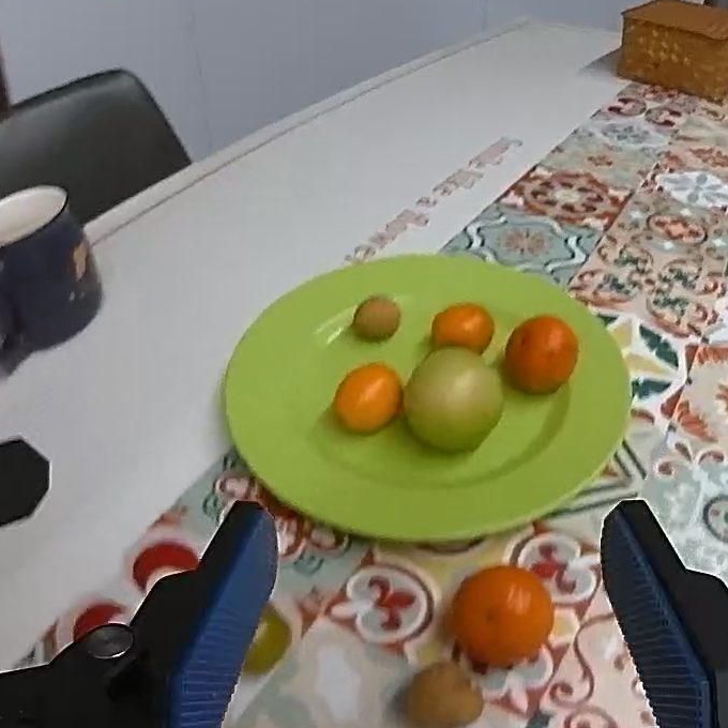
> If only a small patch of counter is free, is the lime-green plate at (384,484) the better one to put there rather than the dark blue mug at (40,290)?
No
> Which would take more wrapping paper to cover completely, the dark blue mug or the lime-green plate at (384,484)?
The lime-green plate
